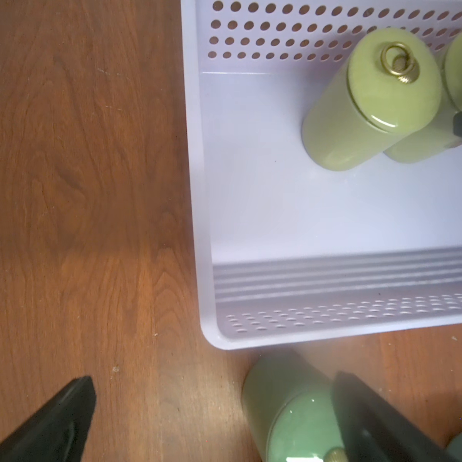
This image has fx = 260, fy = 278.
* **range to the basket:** 27.8cm
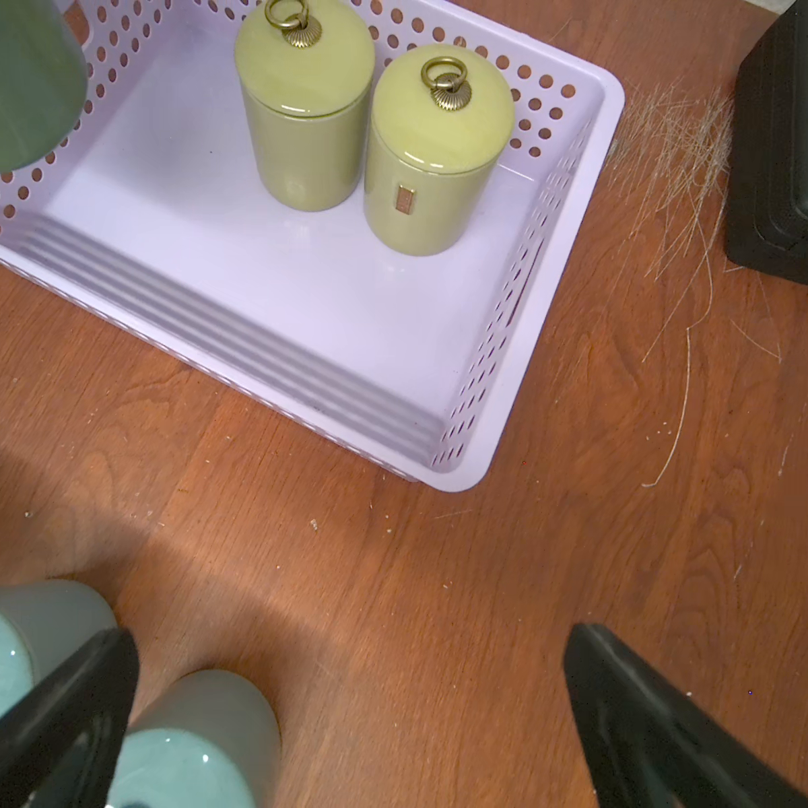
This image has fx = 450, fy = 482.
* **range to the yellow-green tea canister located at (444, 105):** 23.8cm
